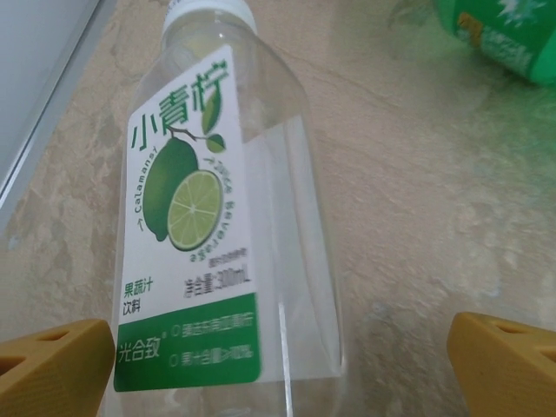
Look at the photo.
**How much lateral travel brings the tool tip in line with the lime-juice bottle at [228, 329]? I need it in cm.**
left by 1.1

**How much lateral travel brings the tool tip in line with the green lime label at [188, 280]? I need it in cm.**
left by 2.3

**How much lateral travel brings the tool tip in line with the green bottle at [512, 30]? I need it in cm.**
right by 7.1

